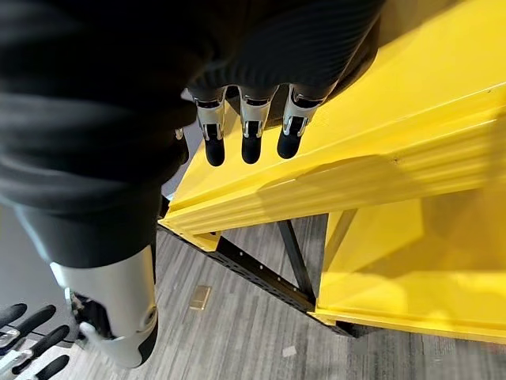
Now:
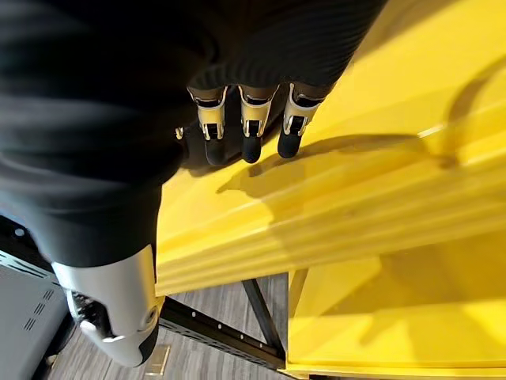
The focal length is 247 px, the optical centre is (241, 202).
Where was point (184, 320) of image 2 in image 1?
[234, 257]
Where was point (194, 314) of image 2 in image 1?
[241, 254]
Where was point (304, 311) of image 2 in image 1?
[338, 267]
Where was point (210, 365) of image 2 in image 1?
[245, 307]
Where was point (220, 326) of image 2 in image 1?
[262, 267]
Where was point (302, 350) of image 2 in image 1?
[332, 298]
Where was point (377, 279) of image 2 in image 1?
[417, 243]
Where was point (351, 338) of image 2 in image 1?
[381, 293]
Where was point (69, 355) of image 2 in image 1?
hidden
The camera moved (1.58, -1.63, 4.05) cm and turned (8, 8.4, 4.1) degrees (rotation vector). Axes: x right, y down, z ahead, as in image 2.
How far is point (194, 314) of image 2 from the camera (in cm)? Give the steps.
Match in image 1: (241, 254)
Lens distortion: small
Without the rotation = (241, 254) rotated by (-8, -8.4, -4.1) degrees = (209, 293)
Disparity in y = 293 - 314 = -21 px
Pixels from centre = 293 - 202 = 91 px
Depth = (focal length · move down - pixels from centre · move ahead) / disparity = (247 · (-1.63) - 91 · 4.05) / (-21) = (-402.61 - 368.55) / (-21) = -771.16 / (-21) = 36.7 cm
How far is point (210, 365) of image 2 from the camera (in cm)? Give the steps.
Match in image 1: (245, 307)
Lens distortion: small
Without the rotation = (245, 307) rotated by (-8, -8.4, -4.1) degrees = (217, 352)
Disparity in y = 352 - 365 = -13 px
Pixels from centre = 352 - 202 = 150 px
Depth = (focal length · move down - pixels from centre · move ahead) / disparity = (247 · (-1.63) - 150 · 4.05) / (-13) = (-402.61 - 607.5) / (-13) = -1010.11 / (-13) = 77.7 cm
